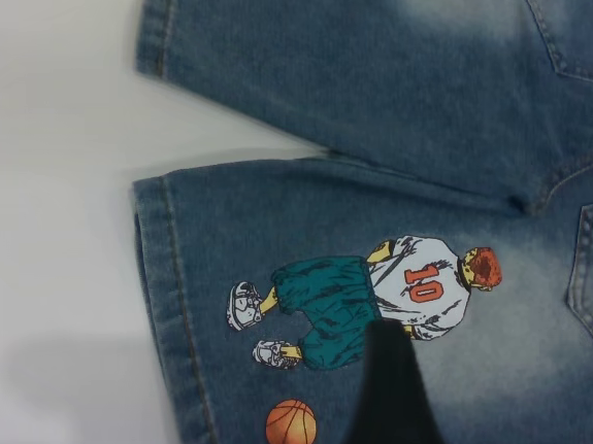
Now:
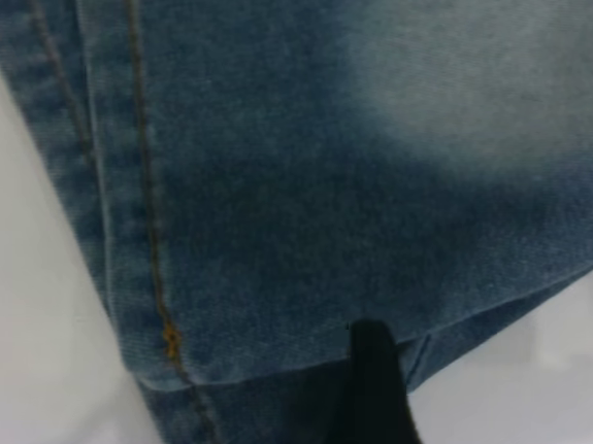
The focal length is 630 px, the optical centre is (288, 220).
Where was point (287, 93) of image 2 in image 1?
out of view
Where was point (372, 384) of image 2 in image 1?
on the gripper
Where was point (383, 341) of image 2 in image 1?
on the gripper
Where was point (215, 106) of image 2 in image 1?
out of view
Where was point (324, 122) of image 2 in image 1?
out of view
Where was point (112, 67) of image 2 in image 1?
out of view
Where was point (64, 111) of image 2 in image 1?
out of view
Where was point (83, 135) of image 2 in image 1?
out of view
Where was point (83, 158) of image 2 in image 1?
out of view
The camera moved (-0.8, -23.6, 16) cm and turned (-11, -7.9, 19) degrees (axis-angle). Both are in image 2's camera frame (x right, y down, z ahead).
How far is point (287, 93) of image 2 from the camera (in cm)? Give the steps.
In image 1: out of view, so can't triangulate
Estimated depth ~ 19.2 cm
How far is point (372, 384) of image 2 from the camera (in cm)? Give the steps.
In image 1: it moves with the camera, so can't triangulate
Estimated depth ~ 10.0 cm
